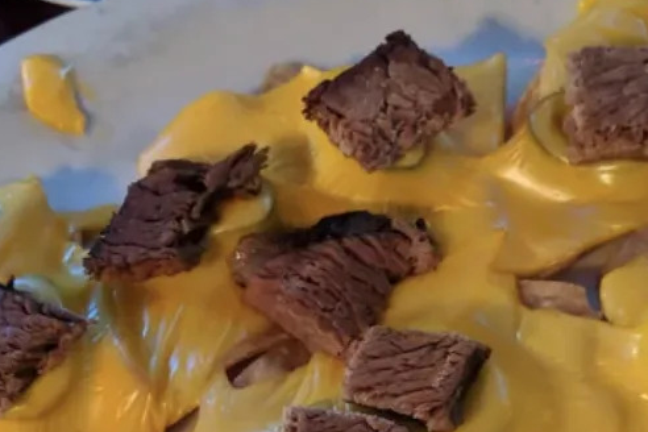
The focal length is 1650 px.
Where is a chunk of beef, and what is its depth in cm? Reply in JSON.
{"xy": [331, 274], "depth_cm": 39.9}
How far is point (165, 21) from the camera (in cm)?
45.8
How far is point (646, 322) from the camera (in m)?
0.385
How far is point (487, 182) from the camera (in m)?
0.412
